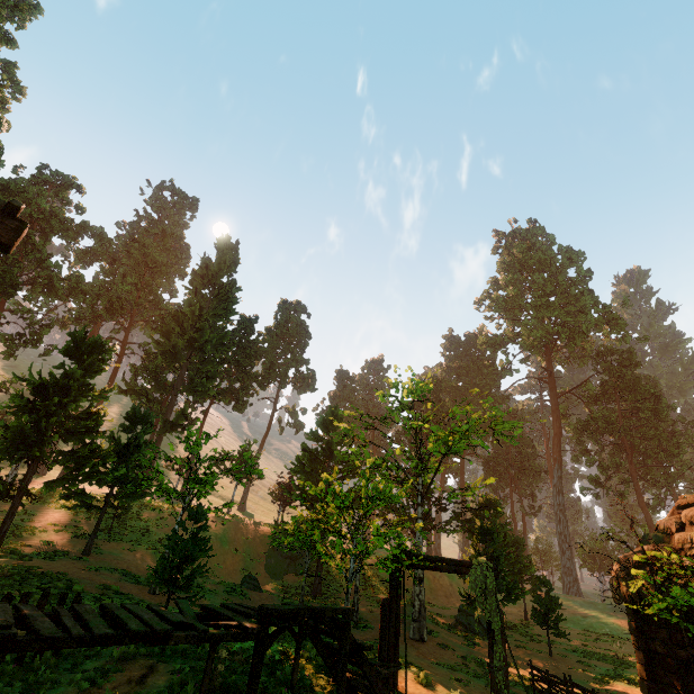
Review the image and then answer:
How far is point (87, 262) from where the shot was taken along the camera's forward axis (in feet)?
145

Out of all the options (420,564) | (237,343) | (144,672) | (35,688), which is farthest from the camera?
(237,343)

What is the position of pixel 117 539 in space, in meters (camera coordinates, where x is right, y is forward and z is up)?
(-15.53, 24.05, -13.00)

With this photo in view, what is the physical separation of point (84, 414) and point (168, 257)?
37524 millimetres

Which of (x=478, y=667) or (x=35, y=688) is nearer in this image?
(x=35, y=688)

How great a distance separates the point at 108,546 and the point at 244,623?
910 inches

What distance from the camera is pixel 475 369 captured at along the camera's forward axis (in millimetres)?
59757

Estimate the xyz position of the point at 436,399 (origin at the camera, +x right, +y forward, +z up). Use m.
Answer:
(12.47, 50.13, -7.35)

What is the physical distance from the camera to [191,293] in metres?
42.2

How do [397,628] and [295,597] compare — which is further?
[295,597]

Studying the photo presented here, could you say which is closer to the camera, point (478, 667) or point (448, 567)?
point (448, 567)

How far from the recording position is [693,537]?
11246 millimetres

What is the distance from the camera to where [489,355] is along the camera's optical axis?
6027 cm

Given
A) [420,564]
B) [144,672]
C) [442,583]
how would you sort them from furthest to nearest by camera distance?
[442,583]
[420,564]
[144,672]

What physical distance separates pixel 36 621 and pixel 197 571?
7.53m

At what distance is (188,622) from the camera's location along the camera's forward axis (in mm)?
5709

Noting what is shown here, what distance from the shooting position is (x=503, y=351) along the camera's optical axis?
49.3m

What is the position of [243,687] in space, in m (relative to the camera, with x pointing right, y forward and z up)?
(-2.16, 7.40, -7.08)

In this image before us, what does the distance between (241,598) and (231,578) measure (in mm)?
8146

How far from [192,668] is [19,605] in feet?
15.2

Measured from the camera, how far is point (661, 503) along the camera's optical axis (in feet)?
130

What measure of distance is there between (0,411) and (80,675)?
3799cm

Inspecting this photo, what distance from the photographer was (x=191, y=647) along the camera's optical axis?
31.4 feet
